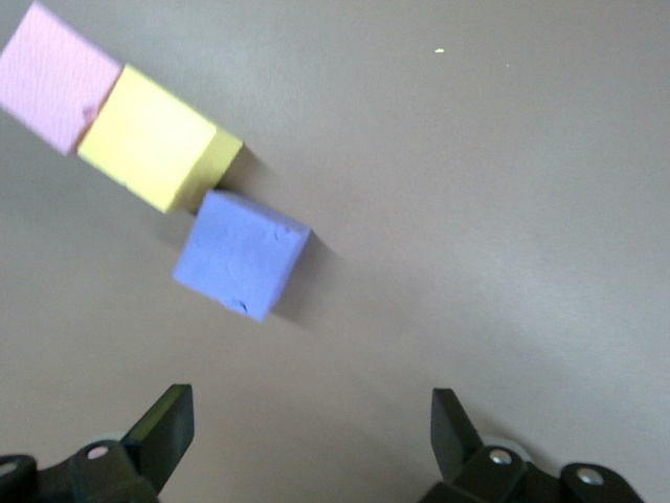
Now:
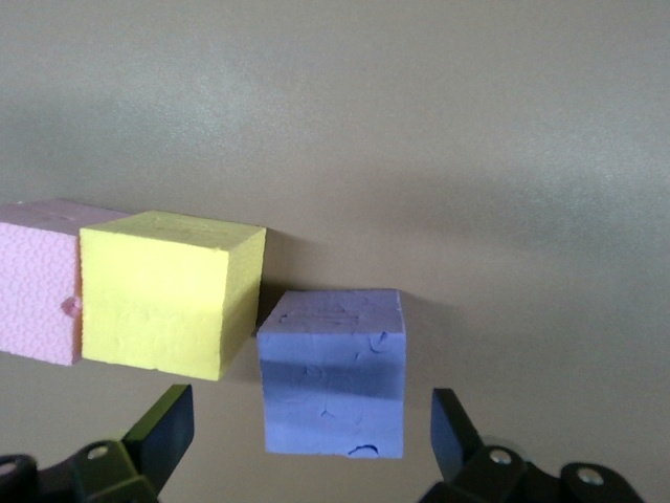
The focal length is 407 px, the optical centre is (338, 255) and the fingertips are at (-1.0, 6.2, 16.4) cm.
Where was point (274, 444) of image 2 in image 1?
[180, 274]
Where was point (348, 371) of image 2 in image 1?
[253, 245]
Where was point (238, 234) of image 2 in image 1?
[225, 129]
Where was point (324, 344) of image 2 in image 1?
[246, 218]
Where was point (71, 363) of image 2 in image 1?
[68, 150]
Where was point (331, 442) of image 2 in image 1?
[218, 289]
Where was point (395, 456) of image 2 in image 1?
[257, 319]
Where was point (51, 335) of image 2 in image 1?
[64, 123]
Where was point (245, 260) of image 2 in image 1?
[221, 149]
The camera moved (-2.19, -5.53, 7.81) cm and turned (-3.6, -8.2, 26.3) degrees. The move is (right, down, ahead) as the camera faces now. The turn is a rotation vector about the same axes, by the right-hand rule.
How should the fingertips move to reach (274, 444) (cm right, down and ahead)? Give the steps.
Same point in image 1: (180, 274)
Lens distortion: small
Corrected for the turn = (180, 274) rotated by (3.6, 8.2, -26.3) degrees = (260, 301)
Shift in y = 301 - 444 = -143 px
Pixels from centre = 301 - 255 = 46 px
Depth = (focal length * move down - pixels from centre * move ahead) / shift = (407 * (-5.53) - 46 * 7.81) / (-143) = (-2250.71 - 359.26) / (-143) = -2609.97 / (-143) = 18.3 cm
Right of the camera = (x - centre x) * depth / focal length = (274 - 338) * 18.3 / 407 = -2.9 cm
Down from the camera = (y - centre y) * depth / focal length = (444 - 255) * 18.3 / 407 = 8.5 cm
Offset = (right, down, depth) - fingertips = (-2.9, 8.5, 18.3) - (-1.0, 6.2, 16.4) = (-1.9, 2.3, 1.9) cm
Between the fingers? no
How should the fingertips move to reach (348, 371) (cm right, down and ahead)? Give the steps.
Same point in image 1: (253, 245)
Lens distortion: small
Corrected for the turn = (253, 245) rotated by (3.6, 8.2, -26.3) degrees = (309, 246)
Shift in y = 246 - 371 = -125 px
Pixels from centre = 246 - 255 = -9 px
Depth = (focal length * move down - pixels from centre * move ahead) / shift = (407 * (-5.53) - (-9) * 7.81) / (-125) = (-2250.71 - (-70.29)) / (-125) = -2180.42 / (-125) = 17.4 cm
Right of the camera = (x - centre x) * depth / focal length = (348 - 338) * 17.4 / 407 = 0.4 cm
Down from the camera = (y - centre y) * depth / focal length = (371 - 255) * 17.4 / 407 = 5.0 cm
Offset = (right, down, depth) - fingertips = (0.4, 5.0, 17.4) - (-1.0, 6.2, 16.4) = (1.4, -1.2, 1.0) cm
Between the fingers? maybe
